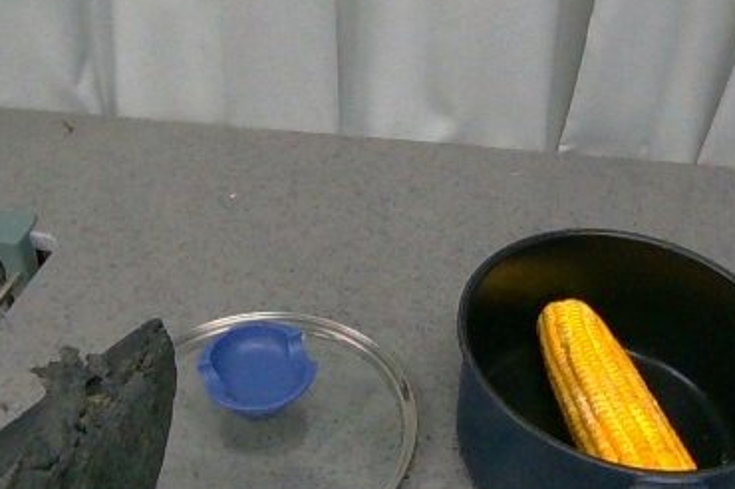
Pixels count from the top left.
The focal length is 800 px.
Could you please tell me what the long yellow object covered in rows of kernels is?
It is a corn cob.

Could you tell me how far to the left or right the pot located at (587, 472) is from the fingers? Give it in m. Digits only. Use signs: + is right.
0.058

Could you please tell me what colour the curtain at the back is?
The curtain at the back is white.

What's the depth to the pot located at (587, 472)? Give it in m. Digits only.
0.334

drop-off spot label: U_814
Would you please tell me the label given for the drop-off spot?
The drop-off spot label is U_814.

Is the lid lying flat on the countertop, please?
Yes, it is.

